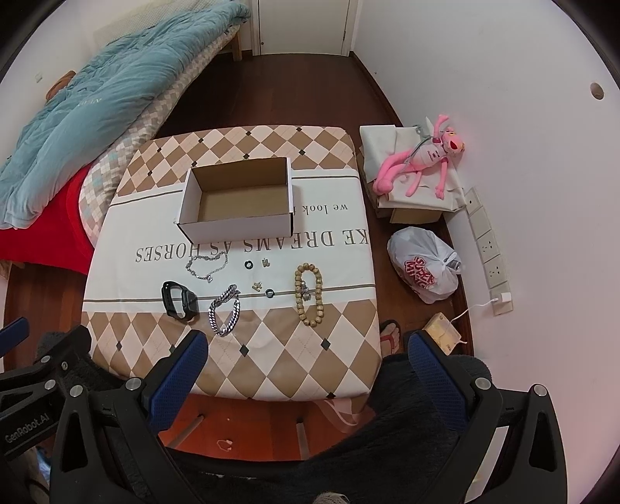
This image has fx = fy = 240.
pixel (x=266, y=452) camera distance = 614 millimeters
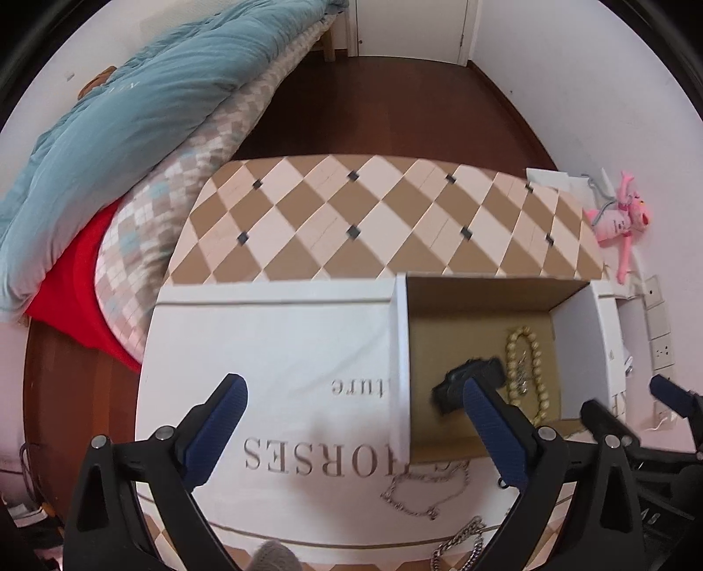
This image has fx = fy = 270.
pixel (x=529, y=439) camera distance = 62 millimeters
